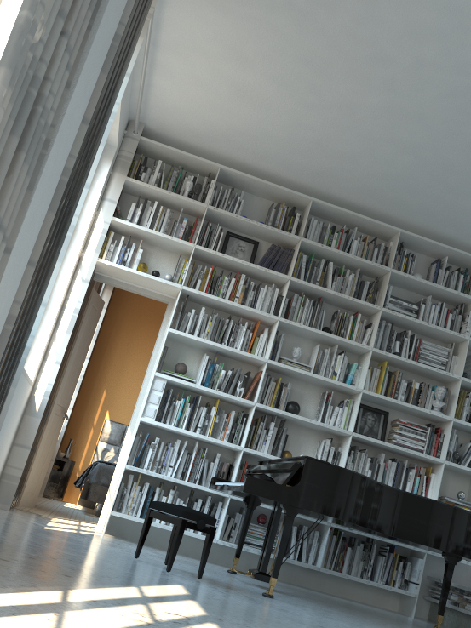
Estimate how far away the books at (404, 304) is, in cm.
675.6
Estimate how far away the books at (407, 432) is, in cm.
651.3
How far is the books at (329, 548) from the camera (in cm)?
612.3
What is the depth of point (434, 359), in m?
6.71
